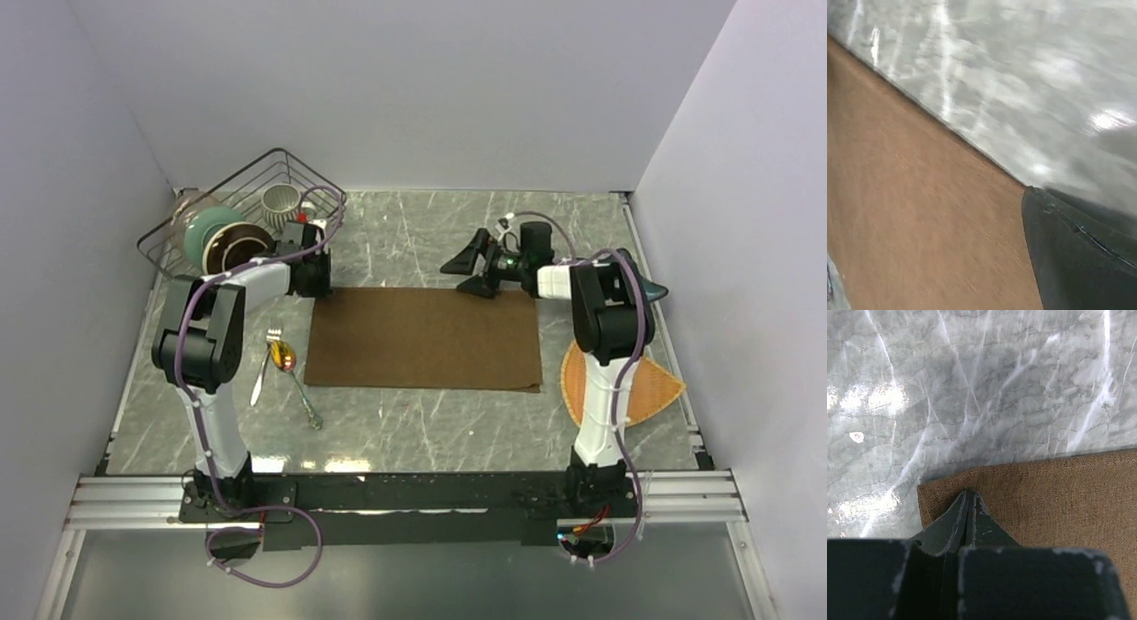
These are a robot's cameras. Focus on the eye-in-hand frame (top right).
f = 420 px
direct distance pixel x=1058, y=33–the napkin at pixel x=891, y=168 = 16 centimetres
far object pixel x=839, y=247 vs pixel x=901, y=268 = pixel x=839, y=247
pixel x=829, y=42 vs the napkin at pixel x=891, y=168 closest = the napkin at pixel x=891, y=168
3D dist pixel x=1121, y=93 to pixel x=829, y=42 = 28 centimetres
